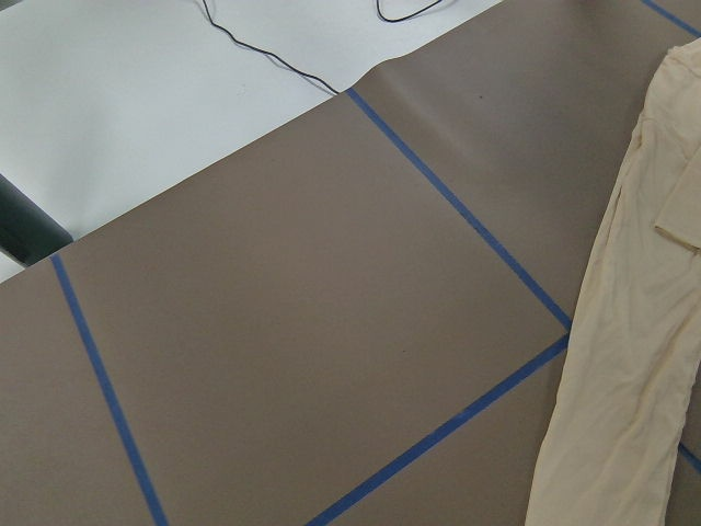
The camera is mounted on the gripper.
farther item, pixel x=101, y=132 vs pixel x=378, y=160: Pixel x=101, y=132.
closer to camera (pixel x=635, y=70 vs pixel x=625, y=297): Pixel x=625, y=297.
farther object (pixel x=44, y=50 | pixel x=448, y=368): Pixel x=44, y=50.
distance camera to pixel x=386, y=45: 83 cm.
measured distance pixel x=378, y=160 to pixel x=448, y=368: 25 cm.
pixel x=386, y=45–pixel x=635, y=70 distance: 38 cm.
